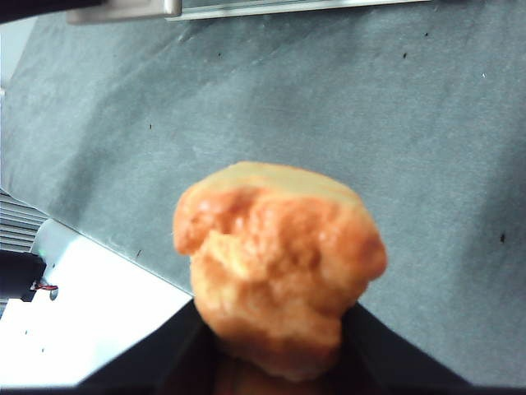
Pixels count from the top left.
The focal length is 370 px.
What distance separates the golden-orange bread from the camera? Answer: About 77 mm from the camera.
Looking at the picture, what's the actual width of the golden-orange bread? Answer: 47 mm
